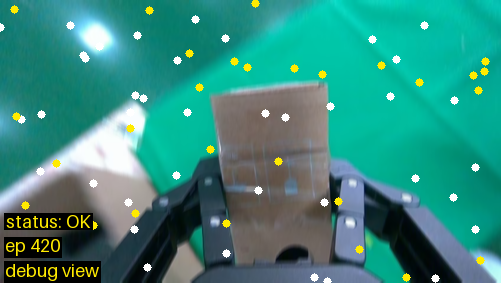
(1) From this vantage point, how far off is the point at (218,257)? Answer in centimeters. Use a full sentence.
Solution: The camera is separated from the point at (218,257) by 7.6 cm.
